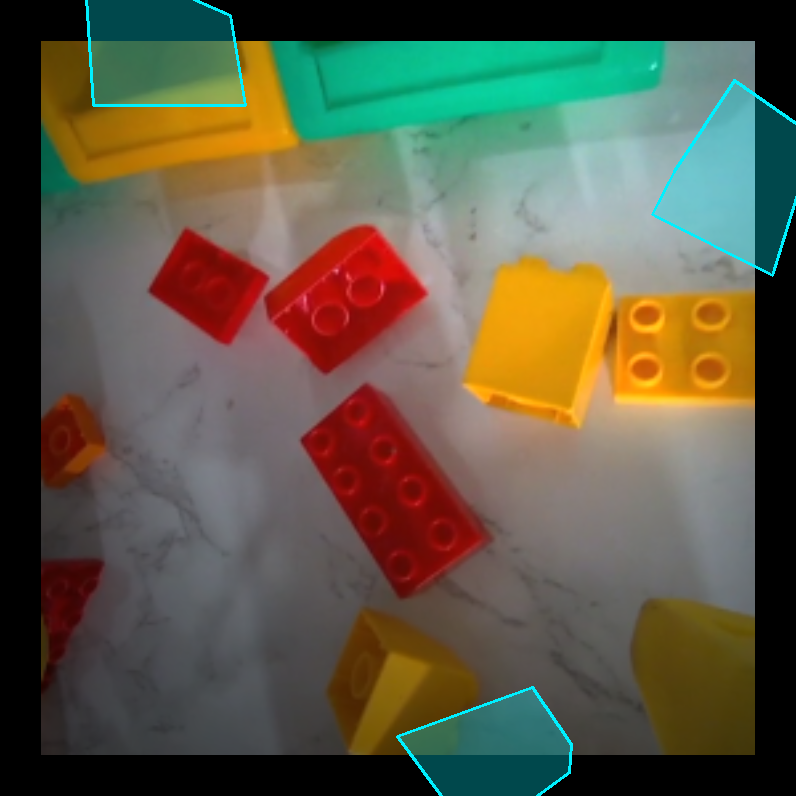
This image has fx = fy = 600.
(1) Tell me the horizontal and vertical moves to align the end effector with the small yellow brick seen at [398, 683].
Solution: I'd say 0.7 inches to the right and 2.8 inches down.
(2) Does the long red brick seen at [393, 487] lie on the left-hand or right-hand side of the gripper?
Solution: Should be right.
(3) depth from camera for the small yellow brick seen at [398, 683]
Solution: I'd estimate 6.6 inches.
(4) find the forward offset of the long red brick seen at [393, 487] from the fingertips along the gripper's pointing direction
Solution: 3.5 inches in the pointing direction.
